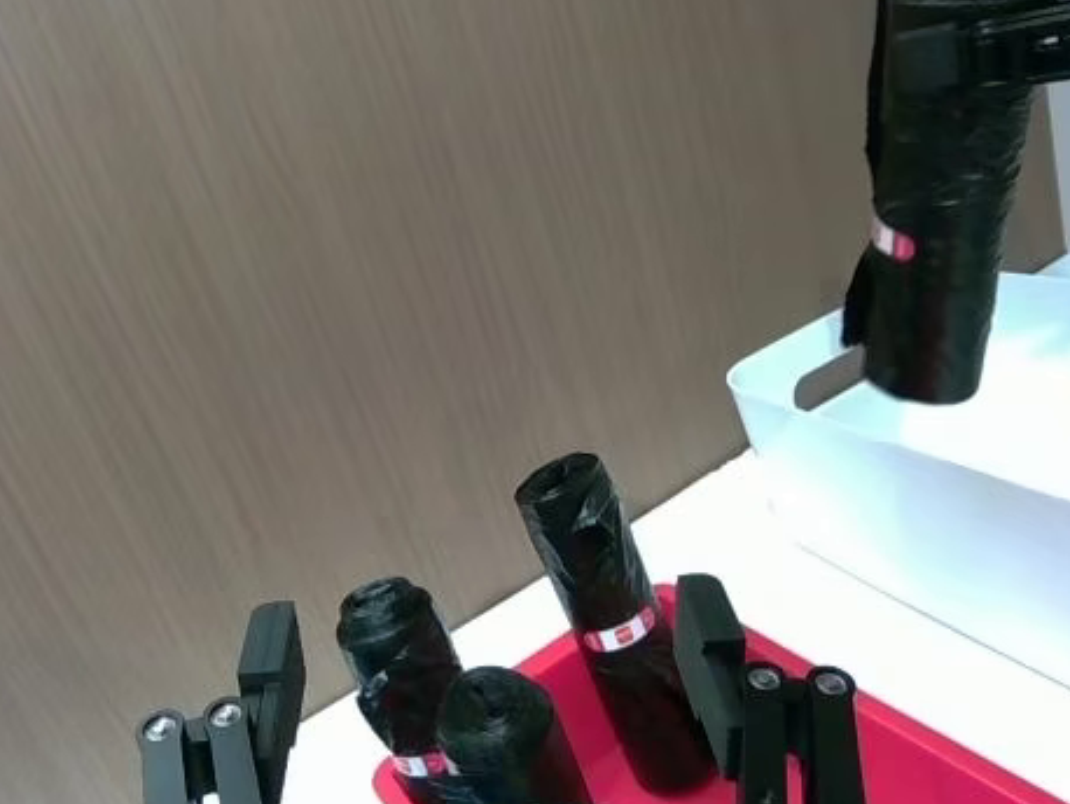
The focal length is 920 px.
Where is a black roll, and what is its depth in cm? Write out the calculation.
Position in the image: (568, 498)
Endpoints: (552, 464), (691, 785)
Size in pixels = √((691 - 552)² + (785 - 464)²) = 350 px
Real size ≈ 16.2 cm
Distance = focal length · real size / size in pixels = 920 · 16.2 / 350 = 42.6 cm
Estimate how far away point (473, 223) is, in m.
0.58
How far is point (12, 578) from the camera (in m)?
0.49
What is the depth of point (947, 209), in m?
0.31
